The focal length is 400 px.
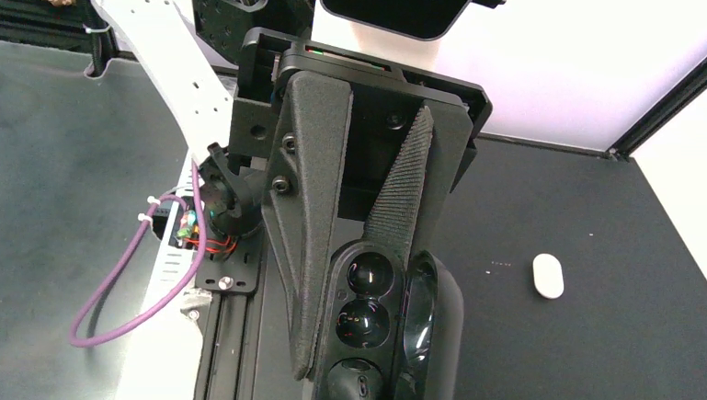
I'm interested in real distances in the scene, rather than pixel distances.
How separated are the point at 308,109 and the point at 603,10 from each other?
691 mm

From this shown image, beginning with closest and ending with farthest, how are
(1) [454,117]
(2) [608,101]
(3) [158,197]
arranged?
(1) [454,117], (3) [158,197], (2) [608,101]

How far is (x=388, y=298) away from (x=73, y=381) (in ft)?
1.328

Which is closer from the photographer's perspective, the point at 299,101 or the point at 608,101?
the point at 299,101

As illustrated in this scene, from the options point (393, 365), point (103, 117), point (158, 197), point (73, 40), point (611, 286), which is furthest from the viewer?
point (73, 40)

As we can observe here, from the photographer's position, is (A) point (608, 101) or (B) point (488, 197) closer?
(B) point (488, 197)

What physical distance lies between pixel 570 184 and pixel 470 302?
0.351m

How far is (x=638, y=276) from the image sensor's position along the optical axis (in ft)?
2.071

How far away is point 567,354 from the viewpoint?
20.46 inches

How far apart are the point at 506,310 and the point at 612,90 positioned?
498 millimetres

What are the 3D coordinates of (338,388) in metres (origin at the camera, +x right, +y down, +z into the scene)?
(-0.004, 0.054, 0.114)

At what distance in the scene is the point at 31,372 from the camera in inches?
14.54

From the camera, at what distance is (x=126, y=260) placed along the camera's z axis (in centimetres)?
45.1

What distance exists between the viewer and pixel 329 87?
12.8 cm

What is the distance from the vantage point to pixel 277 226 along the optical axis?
15.8 centimetres

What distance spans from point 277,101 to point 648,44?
0.783 metres

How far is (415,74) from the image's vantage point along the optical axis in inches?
5.83

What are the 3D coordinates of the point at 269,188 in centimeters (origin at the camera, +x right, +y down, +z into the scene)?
(-3.4, -0.5, 16.2)

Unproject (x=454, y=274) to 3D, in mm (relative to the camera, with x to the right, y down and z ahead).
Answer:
(139, 103, 552)

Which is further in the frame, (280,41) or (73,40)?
(73,40)

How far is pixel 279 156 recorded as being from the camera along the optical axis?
0.151 m

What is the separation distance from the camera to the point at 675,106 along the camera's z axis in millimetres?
754

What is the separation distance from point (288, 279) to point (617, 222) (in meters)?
0.733
